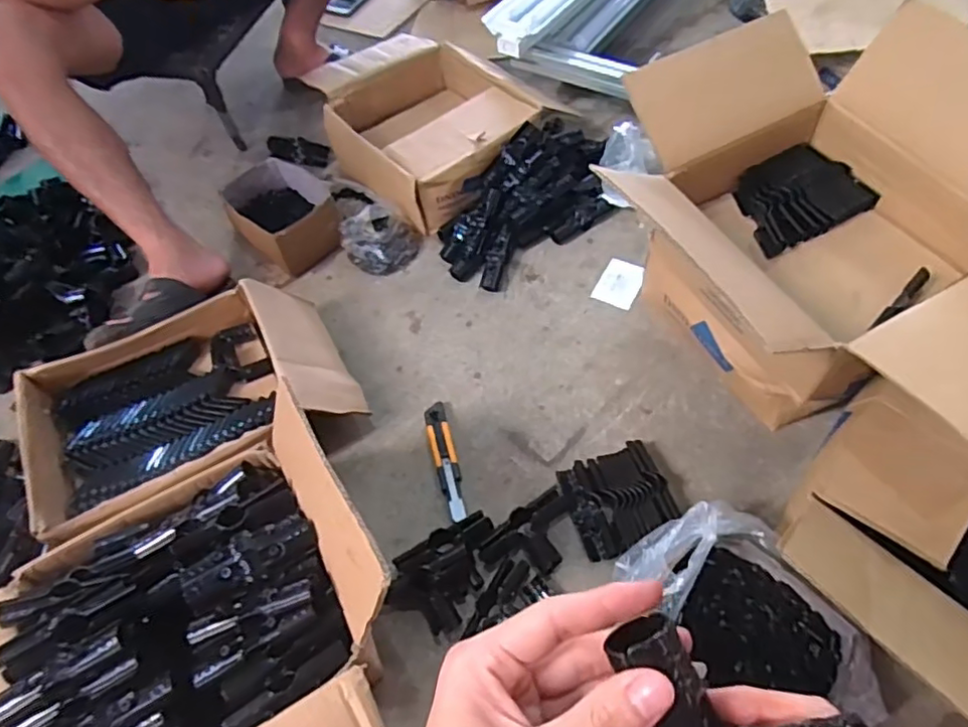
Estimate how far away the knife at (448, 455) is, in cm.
88.8
